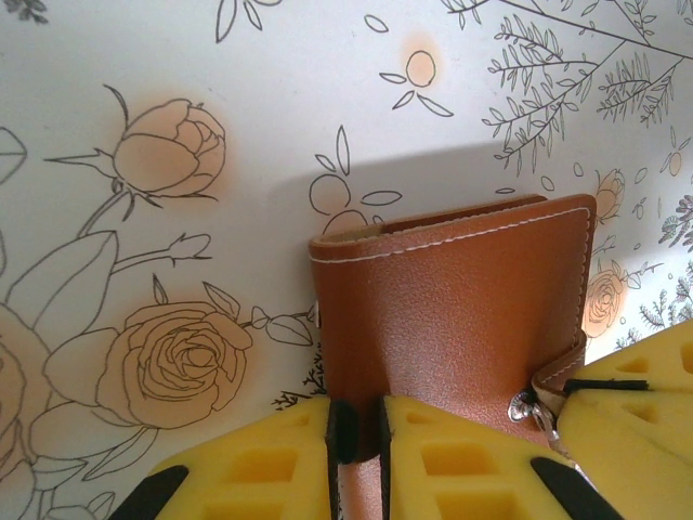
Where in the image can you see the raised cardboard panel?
Not visible
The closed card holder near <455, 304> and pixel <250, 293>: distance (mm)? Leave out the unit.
43
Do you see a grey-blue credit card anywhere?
No
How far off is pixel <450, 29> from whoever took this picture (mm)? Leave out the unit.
99
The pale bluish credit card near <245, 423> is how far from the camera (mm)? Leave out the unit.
No pale bluish credit card visible
